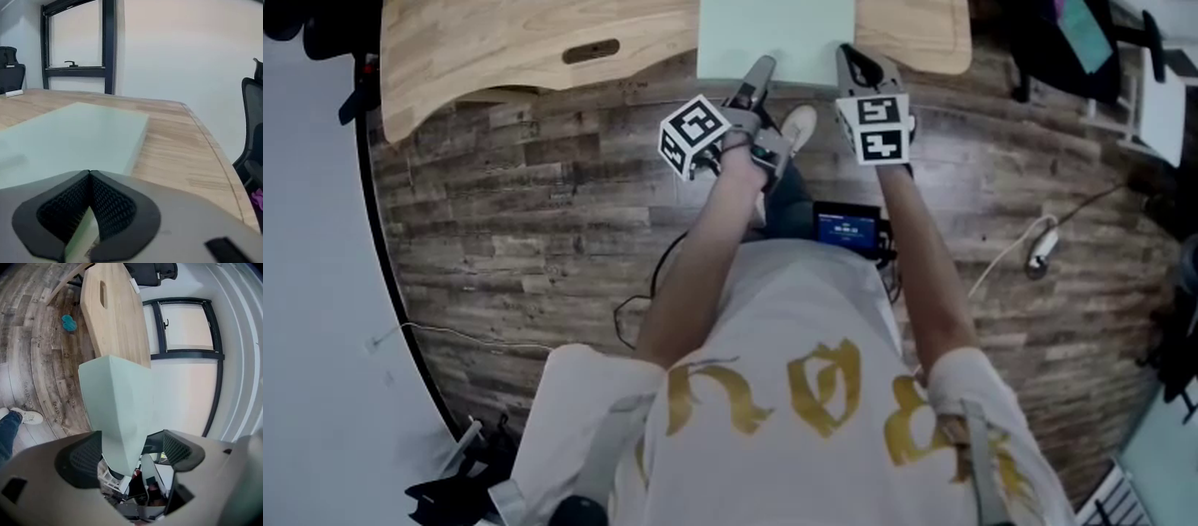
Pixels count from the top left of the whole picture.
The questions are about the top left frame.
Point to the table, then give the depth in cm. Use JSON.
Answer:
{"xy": [191, 143], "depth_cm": 35.1}

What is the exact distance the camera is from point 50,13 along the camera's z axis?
786mm

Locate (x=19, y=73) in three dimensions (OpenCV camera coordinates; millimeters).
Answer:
(-1098, -558, 789)

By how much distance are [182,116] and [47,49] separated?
61.83 inches

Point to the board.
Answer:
(71,135)

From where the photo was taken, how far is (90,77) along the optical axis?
1.098 meters

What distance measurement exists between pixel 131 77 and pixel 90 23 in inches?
27.16

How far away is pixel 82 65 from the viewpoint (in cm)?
108.1

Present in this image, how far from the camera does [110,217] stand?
0.292 ft

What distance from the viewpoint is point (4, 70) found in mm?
599

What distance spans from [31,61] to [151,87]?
53.44 inches

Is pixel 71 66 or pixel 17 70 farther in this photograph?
pixel 71 66

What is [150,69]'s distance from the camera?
3.327 ft

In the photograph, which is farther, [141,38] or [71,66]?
[71,66]

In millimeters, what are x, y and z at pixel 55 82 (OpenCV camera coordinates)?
(-914, -588, 1204)

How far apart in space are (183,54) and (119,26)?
628 mm

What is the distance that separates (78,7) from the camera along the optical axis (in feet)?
2.533

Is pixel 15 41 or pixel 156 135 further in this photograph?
pixel 15 41

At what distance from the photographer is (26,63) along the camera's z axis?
871mm
